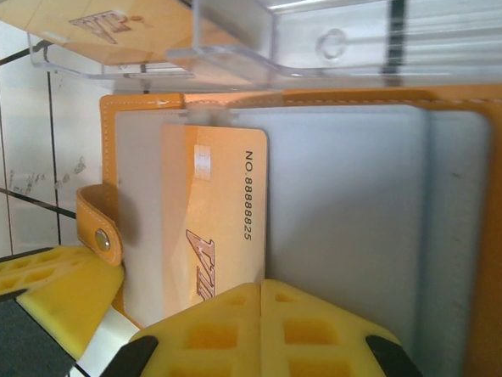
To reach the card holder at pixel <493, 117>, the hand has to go right.
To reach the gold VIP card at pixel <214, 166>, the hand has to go left.
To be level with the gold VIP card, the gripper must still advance 2.1 cm.
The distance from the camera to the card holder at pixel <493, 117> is 6.1 cm.
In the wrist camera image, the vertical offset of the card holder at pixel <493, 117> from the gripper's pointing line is 5.5 cm up.
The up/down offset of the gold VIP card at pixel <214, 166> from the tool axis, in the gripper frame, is 3.1 cm up.
